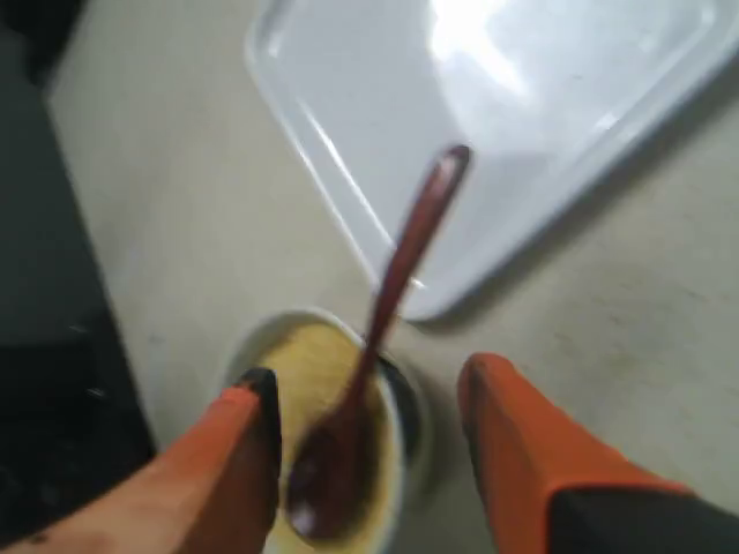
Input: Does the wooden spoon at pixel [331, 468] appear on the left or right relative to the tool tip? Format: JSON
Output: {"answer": "left"}
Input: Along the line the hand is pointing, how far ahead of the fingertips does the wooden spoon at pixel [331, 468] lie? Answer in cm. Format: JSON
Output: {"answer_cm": 6.4}
